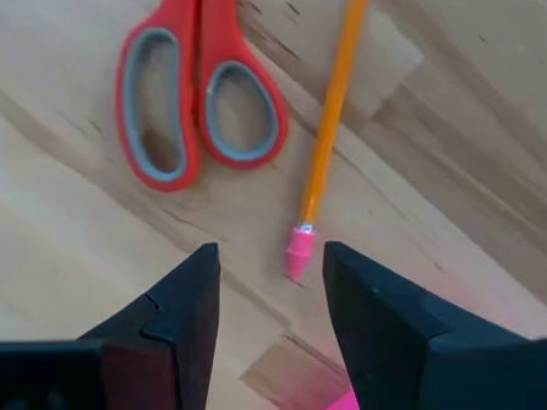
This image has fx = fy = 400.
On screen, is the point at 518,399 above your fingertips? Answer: no
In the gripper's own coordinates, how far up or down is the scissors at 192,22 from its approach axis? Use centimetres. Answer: up 6.3 cm
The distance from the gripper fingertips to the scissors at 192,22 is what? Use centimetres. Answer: approximately 10.6 cm
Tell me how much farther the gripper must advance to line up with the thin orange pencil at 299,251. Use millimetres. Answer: approximately 68 mm
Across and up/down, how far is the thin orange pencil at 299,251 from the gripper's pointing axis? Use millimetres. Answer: right 17 mm; down 36 mm
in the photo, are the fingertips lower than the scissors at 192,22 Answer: yes
